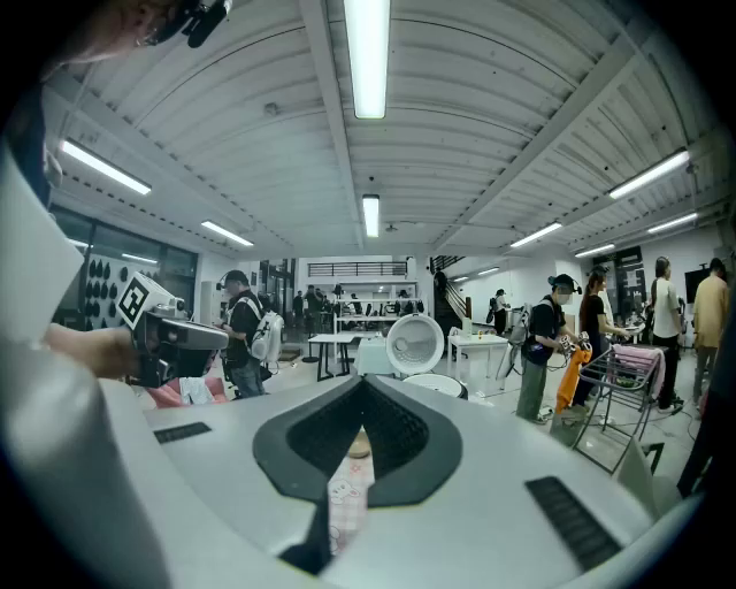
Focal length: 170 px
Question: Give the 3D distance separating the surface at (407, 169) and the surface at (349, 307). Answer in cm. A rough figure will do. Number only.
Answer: 293

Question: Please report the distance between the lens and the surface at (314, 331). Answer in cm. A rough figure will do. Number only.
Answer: 389

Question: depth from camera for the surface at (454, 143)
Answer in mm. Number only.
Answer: 1362

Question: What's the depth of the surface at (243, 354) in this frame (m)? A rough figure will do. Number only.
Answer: 1.31

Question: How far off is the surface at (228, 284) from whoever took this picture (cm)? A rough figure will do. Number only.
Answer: 133

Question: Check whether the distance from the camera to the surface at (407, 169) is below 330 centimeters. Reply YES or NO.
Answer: YES

